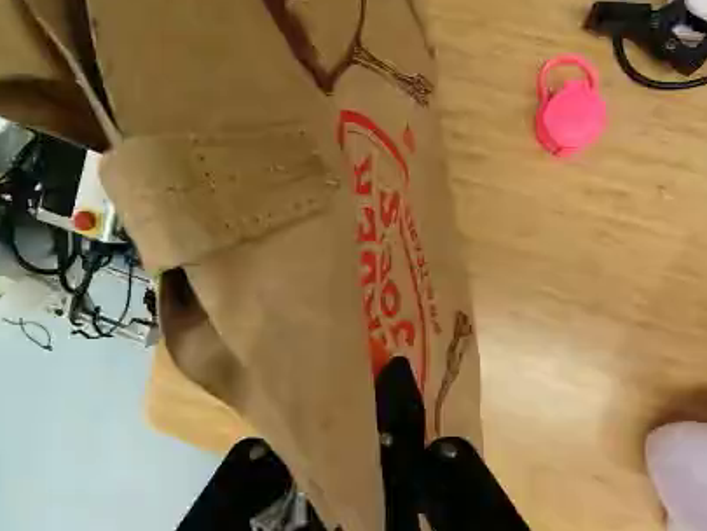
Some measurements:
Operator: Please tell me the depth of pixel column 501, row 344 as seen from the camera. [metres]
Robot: ~0.375 metres.
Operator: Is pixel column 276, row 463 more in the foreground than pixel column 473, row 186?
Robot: Yes.
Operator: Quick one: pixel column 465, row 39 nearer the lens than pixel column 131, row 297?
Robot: Yes.
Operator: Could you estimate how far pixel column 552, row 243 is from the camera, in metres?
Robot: ~0.366 metres.
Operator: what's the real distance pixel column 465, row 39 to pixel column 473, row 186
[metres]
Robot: ~0.129 metres.
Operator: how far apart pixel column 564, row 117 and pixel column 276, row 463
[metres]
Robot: ~0.335 metres.
